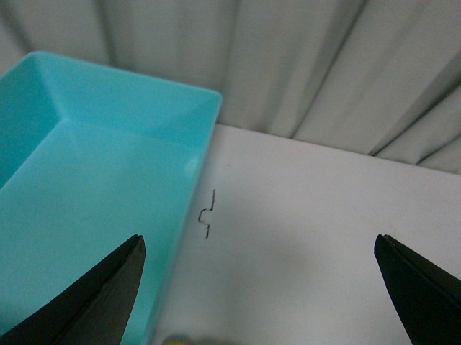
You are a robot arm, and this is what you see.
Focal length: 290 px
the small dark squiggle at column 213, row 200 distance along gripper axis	9.2 inches
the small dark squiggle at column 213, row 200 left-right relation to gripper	left
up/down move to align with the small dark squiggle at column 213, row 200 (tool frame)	down 5.8 inches
